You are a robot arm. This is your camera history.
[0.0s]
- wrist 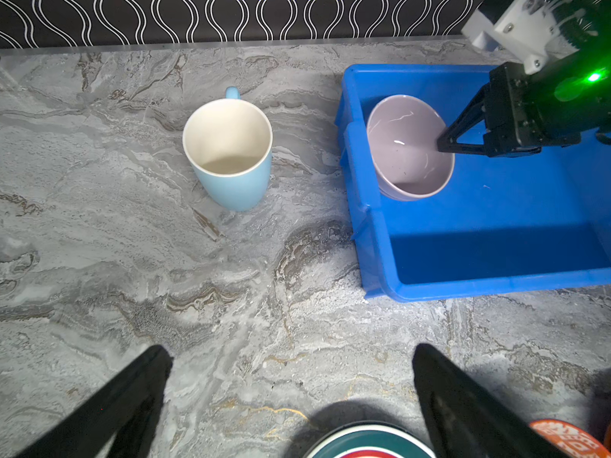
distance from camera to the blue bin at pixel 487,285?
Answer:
around 22.3 centimeters
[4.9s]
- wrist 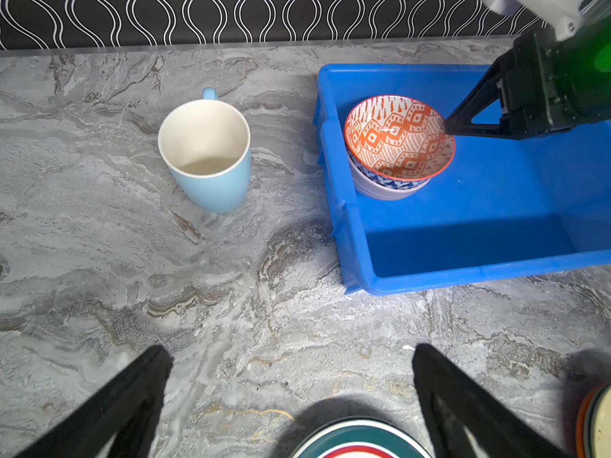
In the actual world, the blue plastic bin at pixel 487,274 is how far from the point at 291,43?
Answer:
around 44.3 centimeters
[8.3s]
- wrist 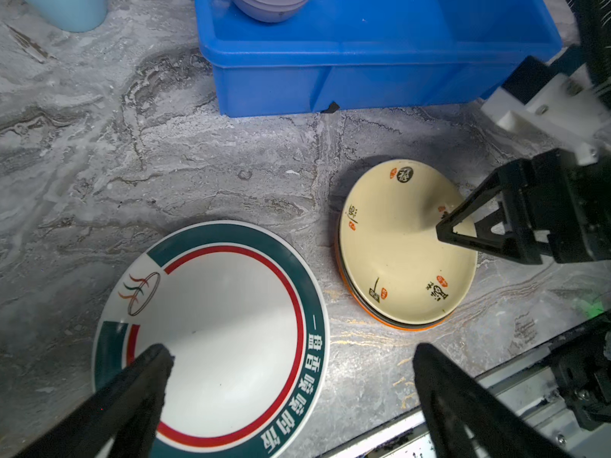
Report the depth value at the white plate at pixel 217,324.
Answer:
around 22.1 centimeters
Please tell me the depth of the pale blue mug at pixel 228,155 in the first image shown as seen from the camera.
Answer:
around 30.1 centimeters
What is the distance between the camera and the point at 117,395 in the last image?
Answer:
around 7.8 centimeters
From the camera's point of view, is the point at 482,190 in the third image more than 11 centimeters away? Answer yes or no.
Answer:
yes
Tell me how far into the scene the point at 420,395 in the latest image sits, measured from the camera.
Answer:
around 9.4 centimeters
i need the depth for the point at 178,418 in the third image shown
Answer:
around 19.9 centimeters
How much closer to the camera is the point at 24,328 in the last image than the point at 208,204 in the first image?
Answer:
12.3 centimeters
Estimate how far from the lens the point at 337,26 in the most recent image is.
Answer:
around 32.1 centimeters
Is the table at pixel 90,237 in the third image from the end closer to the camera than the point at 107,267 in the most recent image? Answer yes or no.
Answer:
no
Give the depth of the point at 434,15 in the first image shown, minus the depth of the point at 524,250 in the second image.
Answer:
11.2 centimeters
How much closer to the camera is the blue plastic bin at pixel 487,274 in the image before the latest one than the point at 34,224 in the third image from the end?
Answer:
4.9 centimeters
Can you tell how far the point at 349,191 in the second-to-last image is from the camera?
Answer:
around 24.1 centimeters
